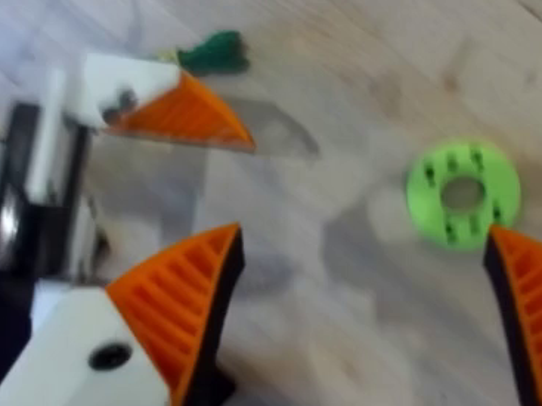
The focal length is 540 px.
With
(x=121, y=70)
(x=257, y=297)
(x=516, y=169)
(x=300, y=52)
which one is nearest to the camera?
(x=121, y=70)

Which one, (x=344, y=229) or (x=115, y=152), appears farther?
(x=115, y=152)

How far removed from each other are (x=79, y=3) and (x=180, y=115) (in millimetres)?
242

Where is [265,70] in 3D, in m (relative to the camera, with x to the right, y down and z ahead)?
(-0.004, -0.112, 0.459)

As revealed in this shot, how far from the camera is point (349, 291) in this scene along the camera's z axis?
46.5 centimetres

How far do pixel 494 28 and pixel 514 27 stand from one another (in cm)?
1.6

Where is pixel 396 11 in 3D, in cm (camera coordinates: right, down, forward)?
(10.1, -15.4, 42.4)

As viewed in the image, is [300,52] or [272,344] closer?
[300,52]

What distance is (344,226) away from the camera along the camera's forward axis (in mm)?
458

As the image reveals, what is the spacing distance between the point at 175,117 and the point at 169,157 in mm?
175

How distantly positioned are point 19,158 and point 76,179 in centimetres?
3.3

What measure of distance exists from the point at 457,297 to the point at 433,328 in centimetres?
3.4

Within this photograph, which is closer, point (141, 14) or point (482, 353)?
point (482, 353)

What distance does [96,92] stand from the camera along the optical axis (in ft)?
1.015

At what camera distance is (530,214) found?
417 mm

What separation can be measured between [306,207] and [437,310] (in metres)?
0.143

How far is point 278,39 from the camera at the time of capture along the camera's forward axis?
17.82 inches

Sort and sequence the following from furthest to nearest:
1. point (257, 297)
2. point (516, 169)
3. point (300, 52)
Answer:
point (257, 297), point (300, 52), point (516, 169)

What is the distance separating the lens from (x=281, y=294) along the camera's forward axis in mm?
481

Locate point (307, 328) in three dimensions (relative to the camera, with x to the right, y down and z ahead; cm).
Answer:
(3.3, 11.1, 47.9)

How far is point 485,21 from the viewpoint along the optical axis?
0.407m

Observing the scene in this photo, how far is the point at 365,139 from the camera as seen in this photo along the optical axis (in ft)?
1.458

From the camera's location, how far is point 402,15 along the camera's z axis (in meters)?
0.424
